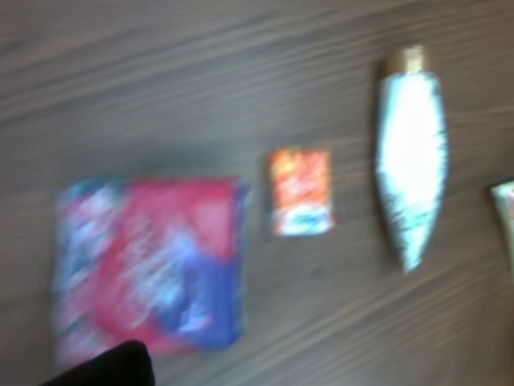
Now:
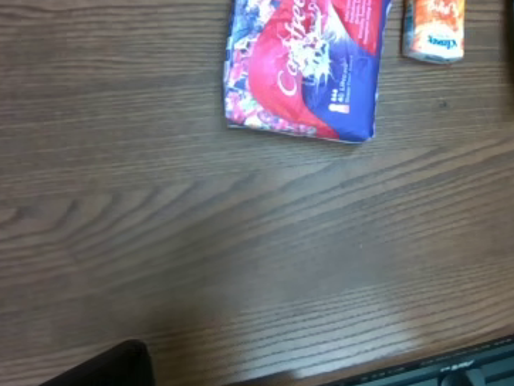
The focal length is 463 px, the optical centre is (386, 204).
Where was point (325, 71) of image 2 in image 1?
[178, 291]
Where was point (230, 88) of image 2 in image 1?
[69, 329]
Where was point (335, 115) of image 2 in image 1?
[191, 332]
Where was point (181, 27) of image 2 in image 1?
[12, 244]
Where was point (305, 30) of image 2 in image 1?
[151, 252]
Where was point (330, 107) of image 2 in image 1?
[185, 325]
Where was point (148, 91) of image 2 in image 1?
out of view
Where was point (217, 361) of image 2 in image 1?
out of view
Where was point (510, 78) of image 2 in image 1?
[384, 231]
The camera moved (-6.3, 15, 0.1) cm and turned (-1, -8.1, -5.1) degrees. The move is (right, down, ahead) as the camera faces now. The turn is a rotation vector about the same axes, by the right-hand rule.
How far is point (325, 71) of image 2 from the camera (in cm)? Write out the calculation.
Match in image 1: (178, 291)
Lens distortion: small
Corrected for the turn = (178, 291) rotated by (1, 8.1, 5.1) degrees = (247, 263)
Disparity in y = 263 - 71 = 192 px
Pixels from centre = 263 - 204 = 59 px
Depth = (focal length × move down - pixels from centre × move ahead) / disparity = (463 × 15 - 59 × 0.1) / 192 = (6945 - 5.9) / 192 = 6939.1 / 192 = 36.1 cm
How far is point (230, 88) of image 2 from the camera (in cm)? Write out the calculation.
Match in image 1: (69, 329)
Lens distortion: too large to triangulate
Estimated depth ≈ 34.7 cm
